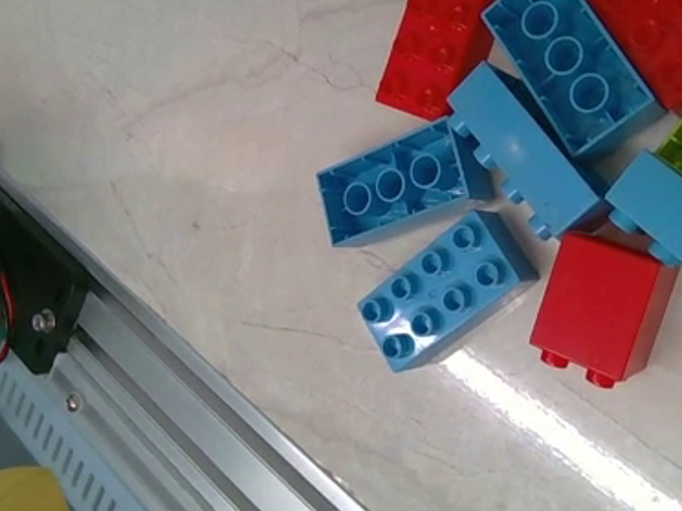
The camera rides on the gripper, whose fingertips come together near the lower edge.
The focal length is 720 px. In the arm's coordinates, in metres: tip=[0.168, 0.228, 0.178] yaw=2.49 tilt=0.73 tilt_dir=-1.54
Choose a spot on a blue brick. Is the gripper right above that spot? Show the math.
Blue brick: at (448, 288)
Spot straight below the gripper: (671, 370)
Error right in the picture ≈ -0.072 m
Error up in the picture ≈ 0.029 m
Picture right, in the arm's axes = (cos(yaw), sin(yaw)) = (cos(2.49), sin(2.49)) = (-0.795, 0.606)
Picture up, in the arm's axes = (-sin(yaw), cos(yaw)) = (-0.606, -0.795)
Move = error right · picture right + error up · picture up = -0.072 · (-0.795, 0.606) + 0.029 · (-0.606, -0.795) = (0.040, -0.067) m
Goal = tip + move = (0.168, 0.228) + (0.040, -0.067) = (0.208, 0.161) m
Distance to move = √(0.040² + (-0.067)²) = 0.078 m
Lined up (within 0.02 m)? 0.078 ≥ 0.02, so no
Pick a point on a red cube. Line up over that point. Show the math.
Red cube: at (604, 306)
Spot straight below the gripper: (671, 370)
Error right in the picture ≈ -0.014 m
Error up in the picture ≈ 0.022 m
Picture right, in the arm's axes = (cos(yaw), sin(yaw)) = (cos(2.49), sin(2.49)) = (-0.795, 0.606)
Picture up, in the arm's axes = (-sin(yaw), cos(yaw)) = (-0.606, -0.795)
Move = error right · picture right + error up · picture up = -0.014 · (-0.795, 0.606) + 0.022 · (-0.606, -0.795) = (-0.002, -0.026) m
Goal = tip + move = (0.168, 0.228) + (-0.002, -0.026) = (0.166, 0.202) m
Distance to move = √((-0.002)² + (-0.026)²) = 0.026 m
Lined up to begin with (within 0.02 m)? 0.026 ≥ 0.02, so no
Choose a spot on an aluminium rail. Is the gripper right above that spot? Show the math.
Aluminium rail: at (200, 411)
Spot straight below the gripper: (671, 370)
Error right in the picture ≈ -0.225 m
Error up in the picture ≈ -0.030 m
Picture right, in the arm's axes = (cos(yaw), sin(yaw)) = (cos(2.49), sin(2.49)) = (-0.795, 0.606)
Picture up, in the arm's axes = (-sin(yaw), cos(yaw)) = (-0.606, -0.795)
Move = error right · picture right + error up · picture up = -0.225 · (-0.795, 0.606) + (-0.030) · (-0.606, -0.795) = (0.197, -0.113) m
Goal = tip + move = (0.168, 0.228) + (0.197, -0.113) = (0.365, 0.115) m
Distance to move = √(0.197² + (-0.113)²) = 0.227 m
Lined up (within 0.02 m)? 0.227 ≥ 0.02, so no
